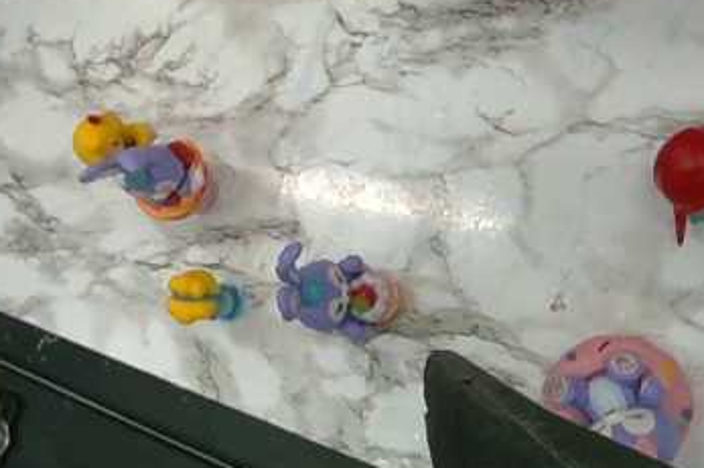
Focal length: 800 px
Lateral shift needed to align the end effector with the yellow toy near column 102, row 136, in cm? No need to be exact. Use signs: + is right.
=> -8
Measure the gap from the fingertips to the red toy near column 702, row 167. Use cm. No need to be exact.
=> 26
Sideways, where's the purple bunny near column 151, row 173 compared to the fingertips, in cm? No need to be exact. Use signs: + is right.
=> -4
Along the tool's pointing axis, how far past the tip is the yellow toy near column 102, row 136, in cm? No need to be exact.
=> 31
